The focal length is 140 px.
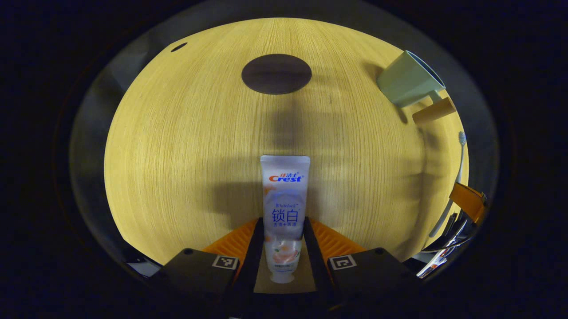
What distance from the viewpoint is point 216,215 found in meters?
0.137

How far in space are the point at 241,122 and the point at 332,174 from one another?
0.386 ft

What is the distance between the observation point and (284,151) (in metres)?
0.145

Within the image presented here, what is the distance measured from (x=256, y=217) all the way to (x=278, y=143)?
0.301ft

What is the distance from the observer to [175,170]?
13.7 centimetres

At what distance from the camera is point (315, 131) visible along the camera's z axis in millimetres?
147

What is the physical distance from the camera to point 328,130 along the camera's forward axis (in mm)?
148

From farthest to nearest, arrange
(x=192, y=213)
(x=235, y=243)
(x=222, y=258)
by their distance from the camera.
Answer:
(x=192, y=213) > (x=235, y=243) > (x=222, y=258)

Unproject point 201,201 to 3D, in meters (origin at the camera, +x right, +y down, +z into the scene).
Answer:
(-0.093, 0.052, 0.137)

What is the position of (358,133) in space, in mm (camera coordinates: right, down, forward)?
(90, -39, 149)

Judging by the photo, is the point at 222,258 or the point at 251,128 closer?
the point at 222,258

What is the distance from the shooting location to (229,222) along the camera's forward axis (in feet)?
0.449

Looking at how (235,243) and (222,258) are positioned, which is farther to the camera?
(235,243)

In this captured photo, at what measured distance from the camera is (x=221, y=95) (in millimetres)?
145

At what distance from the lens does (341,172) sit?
146 millimetres

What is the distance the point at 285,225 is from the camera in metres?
0.118

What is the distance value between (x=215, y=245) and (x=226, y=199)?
6.4 cm

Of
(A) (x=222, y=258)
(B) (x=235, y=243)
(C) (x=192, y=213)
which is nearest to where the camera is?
(A) (x=222, y=258)

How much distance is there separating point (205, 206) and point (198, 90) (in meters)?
0.171

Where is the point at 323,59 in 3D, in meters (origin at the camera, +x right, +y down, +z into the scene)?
(0.061, -0.177, 0.156)

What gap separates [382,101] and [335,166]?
0.142 meters

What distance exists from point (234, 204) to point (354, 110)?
18.7cm
